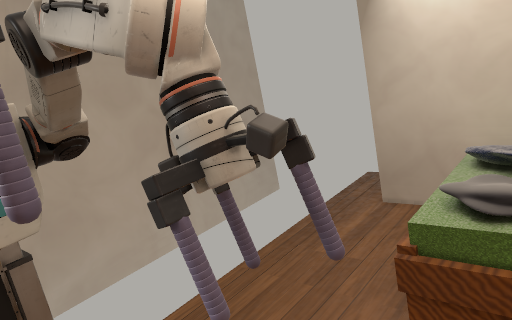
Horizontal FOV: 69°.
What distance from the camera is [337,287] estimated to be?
82.28 inches

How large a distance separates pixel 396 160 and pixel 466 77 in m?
0.790

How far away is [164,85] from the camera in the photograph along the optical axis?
0.320m

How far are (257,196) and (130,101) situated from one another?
1.628m

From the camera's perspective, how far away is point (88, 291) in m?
2.536

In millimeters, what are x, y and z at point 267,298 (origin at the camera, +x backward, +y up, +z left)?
(-2120, -790, -66)

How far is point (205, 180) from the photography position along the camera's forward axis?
344mm

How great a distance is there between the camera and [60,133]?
0.849m

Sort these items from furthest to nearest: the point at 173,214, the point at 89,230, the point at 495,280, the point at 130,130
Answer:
the point at 130,130, the point at 89,230, the point at 495,280, the point at 173,214

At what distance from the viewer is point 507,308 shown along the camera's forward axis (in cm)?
132.7

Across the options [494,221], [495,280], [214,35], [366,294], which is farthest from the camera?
[214,35]

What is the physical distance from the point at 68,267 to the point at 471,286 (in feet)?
7.558

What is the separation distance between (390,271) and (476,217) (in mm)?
794

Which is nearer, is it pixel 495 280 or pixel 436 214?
pixel 495 280

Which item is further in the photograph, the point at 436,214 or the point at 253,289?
the point at 253,289

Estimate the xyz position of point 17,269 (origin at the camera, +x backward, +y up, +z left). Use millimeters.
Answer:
(-985, -290, 632)

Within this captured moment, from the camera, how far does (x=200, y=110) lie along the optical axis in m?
0.319

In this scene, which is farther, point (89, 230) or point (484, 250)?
point (89, 230)

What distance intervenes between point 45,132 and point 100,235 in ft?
6.451

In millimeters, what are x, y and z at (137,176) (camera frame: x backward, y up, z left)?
(-2810, -125, 896)

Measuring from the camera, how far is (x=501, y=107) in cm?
240.5

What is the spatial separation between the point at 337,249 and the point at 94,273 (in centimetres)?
263.0

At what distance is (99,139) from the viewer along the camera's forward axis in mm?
2594
